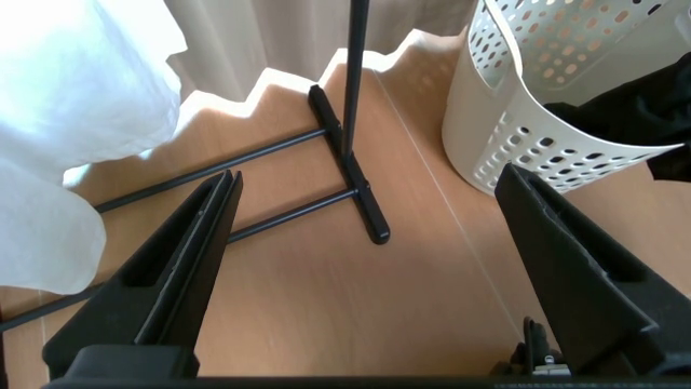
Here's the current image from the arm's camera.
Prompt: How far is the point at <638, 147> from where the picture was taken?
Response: Approximately 485 mm.

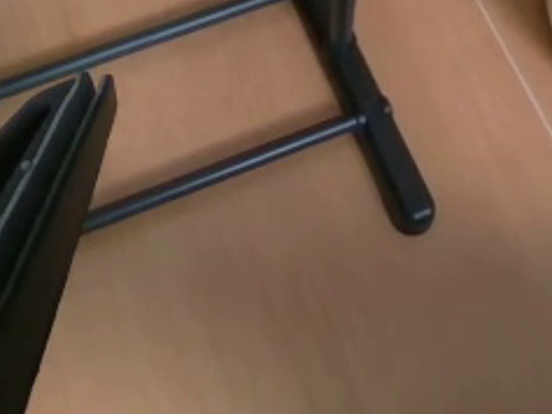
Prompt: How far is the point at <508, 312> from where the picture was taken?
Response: Approximately 732 mm.

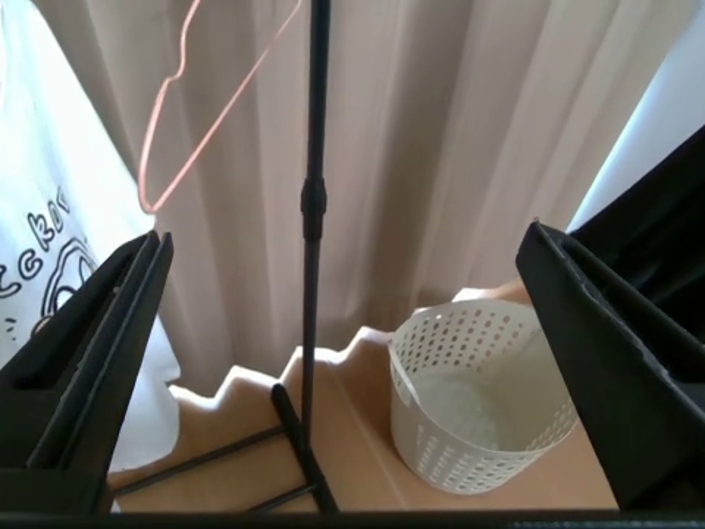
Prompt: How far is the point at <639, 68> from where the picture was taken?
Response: Approximately 1168 mm.

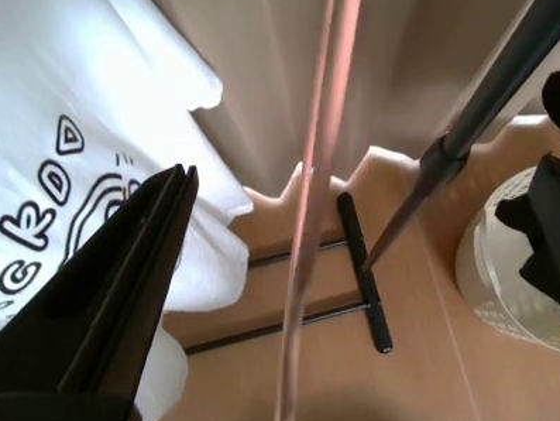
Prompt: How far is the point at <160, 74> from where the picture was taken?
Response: Approximately 520 mm.

